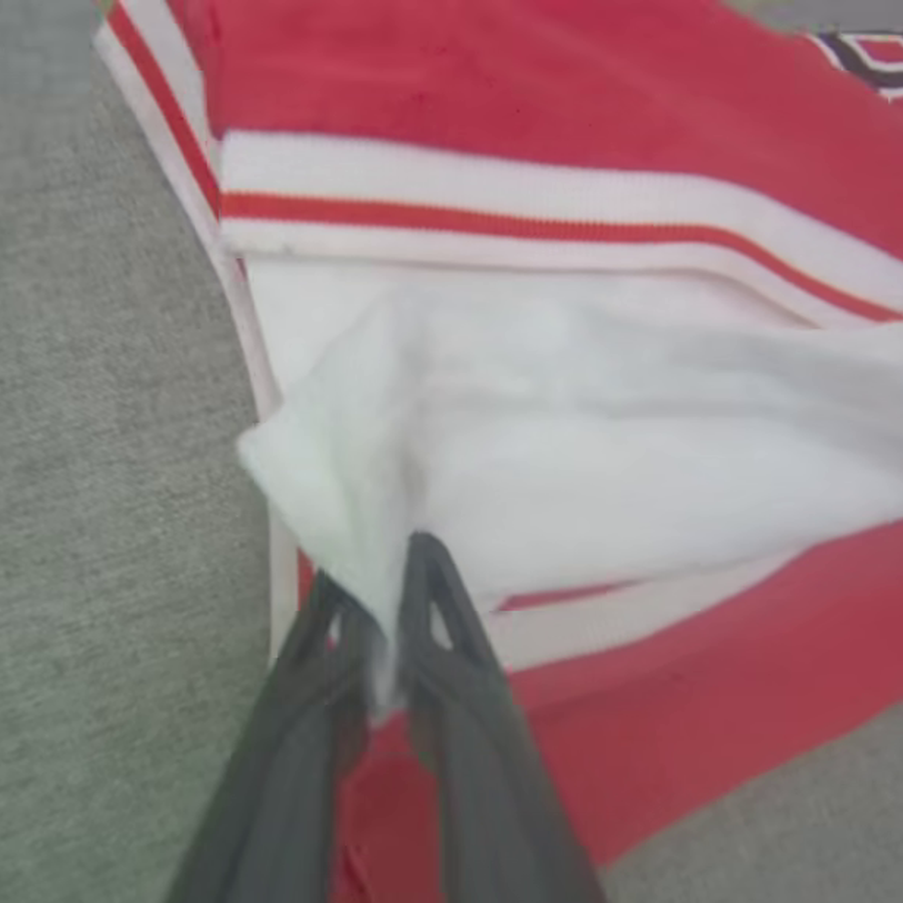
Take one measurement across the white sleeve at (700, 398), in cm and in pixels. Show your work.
Physical size ~ 5.1 cm
Opposite edges: (678, 292), (736, 567)
Size in pixels = sqrt((736 - 678)**2 + (567 - 292)**2) = 281 px
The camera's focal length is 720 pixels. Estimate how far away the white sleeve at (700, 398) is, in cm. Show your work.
Depth = focal length * physical size / size in pixels = 720 * 5.1 / 281 = 13.1 cm
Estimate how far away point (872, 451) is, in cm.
13.4
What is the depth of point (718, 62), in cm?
14.6
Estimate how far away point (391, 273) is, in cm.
12.7
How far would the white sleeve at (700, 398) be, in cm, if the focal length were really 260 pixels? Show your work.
Depth = focal length * physical size / size in pixels = 260 * 5.1 / 281 = 4.7 cm
